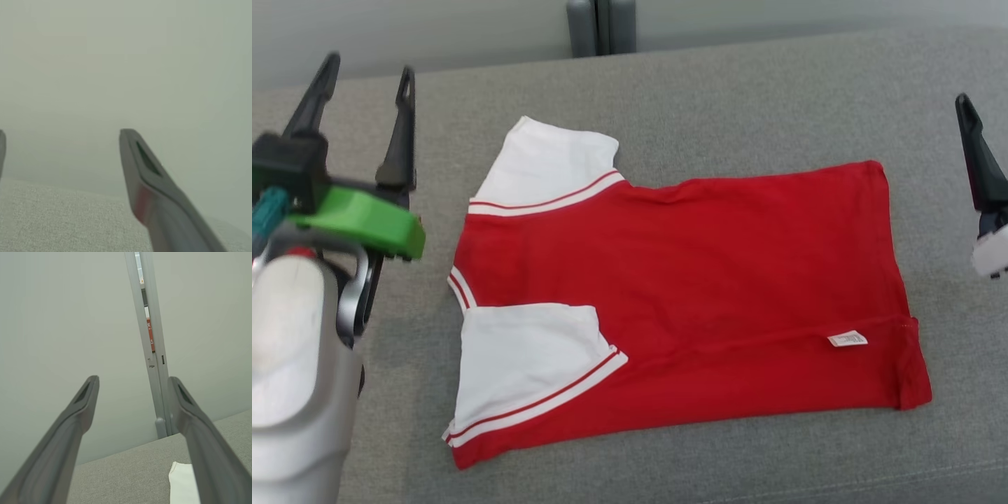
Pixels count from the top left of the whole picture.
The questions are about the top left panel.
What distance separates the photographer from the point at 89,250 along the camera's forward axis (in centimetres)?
35.6

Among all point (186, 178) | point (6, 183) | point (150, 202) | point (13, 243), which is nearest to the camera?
point (150, 202)

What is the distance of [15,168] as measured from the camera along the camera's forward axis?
0.732m

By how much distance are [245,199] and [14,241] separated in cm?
65.2

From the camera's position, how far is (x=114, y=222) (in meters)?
0.420

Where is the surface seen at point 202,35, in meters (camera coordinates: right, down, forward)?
(0.152, -0.187, 0.639)

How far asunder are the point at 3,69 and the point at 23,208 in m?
0.367

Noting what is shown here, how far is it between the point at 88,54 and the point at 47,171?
0.325 meters

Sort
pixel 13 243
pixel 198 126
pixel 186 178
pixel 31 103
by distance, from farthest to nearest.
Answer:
1. pixel 186 178
2. pixel 198 126
3. pixel 31 103
4. pixel 13 243

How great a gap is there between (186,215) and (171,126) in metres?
0.646

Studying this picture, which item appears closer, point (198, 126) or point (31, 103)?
point (31, 103)

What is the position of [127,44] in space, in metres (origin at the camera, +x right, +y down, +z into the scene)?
(0.004, -0.175, 0.628)

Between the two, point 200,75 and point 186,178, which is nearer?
point 200,75

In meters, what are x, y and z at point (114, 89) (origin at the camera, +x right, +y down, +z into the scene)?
(-0.026, -0.083, 0.667)

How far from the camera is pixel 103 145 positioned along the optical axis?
28.49 inches

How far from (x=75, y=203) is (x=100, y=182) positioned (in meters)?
0.333

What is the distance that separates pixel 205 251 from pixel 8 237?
1.063 ft

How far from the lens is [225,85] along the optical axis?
0.690 m

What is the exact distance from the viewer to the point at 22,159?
0.723 m

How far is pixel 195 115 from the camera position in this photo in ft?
2.340

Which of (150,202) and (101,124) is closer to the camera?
(150,202)

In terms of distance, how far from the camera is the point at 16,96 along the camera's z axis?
0.650 m

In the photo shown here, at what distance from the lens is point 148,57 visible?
64.5 centimetres
